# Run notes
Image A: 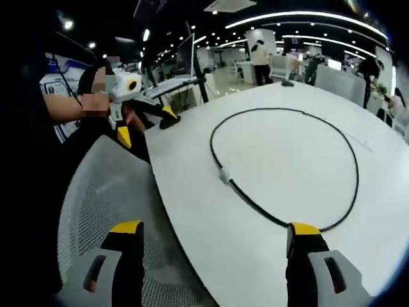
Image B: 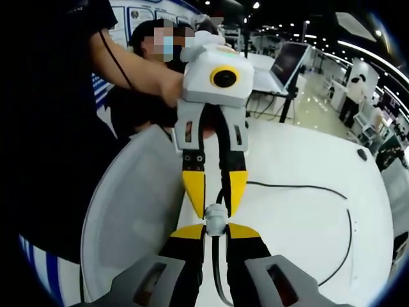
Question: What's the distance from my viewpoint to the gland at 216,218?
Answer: 11.4 cm

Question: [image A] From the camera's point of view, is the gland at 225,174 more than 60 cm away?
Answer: no

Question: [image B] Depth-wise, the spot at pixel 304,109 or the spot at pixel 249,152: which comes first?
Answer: the spot at pixel 249,152

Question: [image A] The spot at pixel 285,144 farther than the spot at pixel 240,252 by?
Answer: 14.9 cm

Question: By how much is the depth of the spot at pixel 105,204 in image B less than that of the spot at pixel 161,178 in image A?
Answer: 12.5 cm

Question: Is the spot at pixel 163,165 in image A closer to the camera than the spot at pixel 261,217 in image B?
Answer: no

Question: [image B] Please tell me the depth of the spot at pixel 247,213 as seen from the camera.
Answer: 30.9 cm

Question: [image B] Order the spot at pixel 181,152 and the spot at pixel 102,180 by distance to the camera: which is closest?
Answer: the spot at pixel 181,152

